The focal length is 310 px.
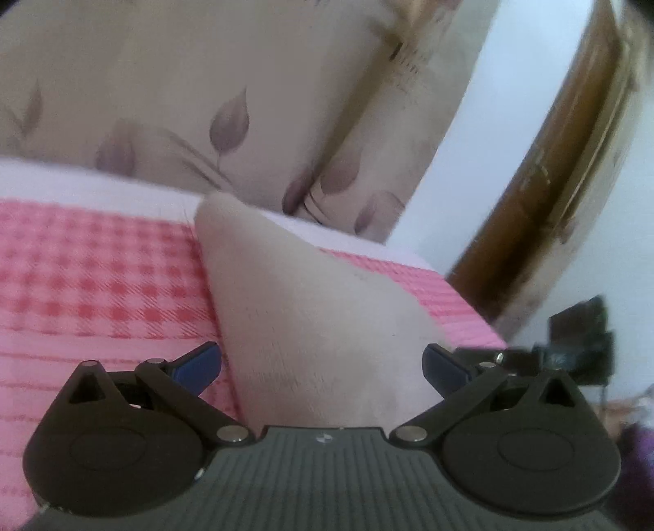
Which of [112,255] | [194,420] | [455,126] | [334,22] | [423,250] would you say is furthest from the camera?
[423,250]

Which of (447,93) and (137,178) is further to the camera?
(447,93)

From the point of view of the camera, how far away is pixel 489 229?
0.876 m

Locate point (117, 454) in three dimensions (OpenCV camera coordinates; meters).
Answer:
(-0.041, 0.037, 0.043)

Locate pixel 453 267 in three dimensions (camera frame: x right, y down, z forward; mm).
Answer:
(418, -11, 910)

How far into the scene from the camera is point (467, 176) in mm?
664

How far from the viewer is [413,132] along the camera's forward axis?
479 millimetres

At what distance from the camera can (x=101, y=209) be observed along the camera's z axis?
0.238 m

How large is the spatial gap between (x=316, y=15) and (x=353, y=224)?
1.220 feet

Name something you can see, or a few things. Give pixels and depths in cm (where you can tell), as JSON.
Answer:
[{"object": "cream curtain", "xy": [184, 102], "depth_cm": 30.0}, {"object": "small pale garment", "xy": [310, 322]}, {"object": "white wall", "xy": [490, 135], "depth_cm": 61.2}, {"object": "bed", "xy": [94, 286], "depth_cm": 17.5}]

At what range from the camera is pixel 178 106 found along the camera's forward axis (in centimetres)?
30.0

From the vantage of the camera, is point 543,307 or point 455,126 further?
point 543,307

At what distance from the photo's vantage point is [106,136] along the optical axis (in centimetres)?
26.8

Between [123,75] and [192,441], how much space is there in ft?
1.199

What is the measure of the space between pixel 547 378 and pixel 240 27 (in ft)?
1.345

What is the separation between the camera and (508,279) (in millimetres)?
1167

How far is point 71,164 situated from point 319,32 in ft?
1.152

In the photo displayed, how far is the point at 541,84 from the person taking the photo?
1.908 feet
